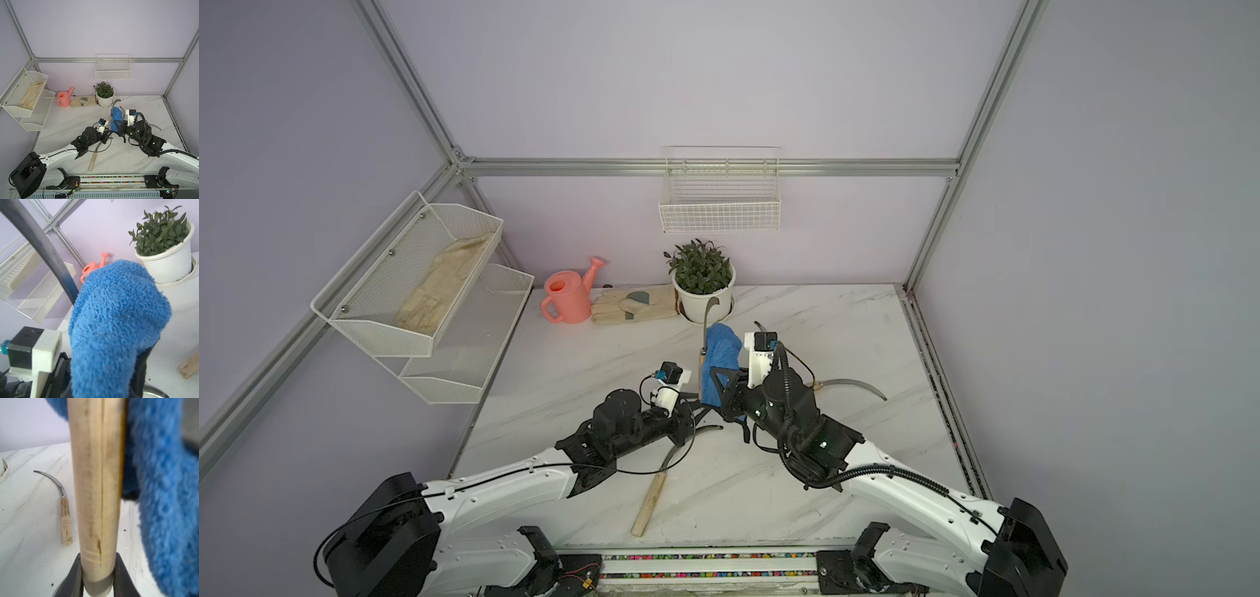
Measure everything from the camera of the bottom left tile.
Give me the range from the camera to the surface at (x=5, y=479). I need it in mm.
337 millimeters or so.
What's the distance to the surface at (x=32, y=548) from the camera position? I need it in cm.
24.1 centimeters.
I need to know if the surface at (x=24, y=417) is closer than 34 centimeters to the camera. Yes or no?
No
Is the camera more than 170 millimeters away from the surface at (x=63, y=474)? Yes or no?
Yes
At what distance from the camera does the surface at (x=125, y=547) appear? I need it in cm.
Depth: 29.7 centimeters.
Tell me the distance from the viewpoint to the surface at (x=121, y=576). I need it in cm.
Around 7.0 centimeters.
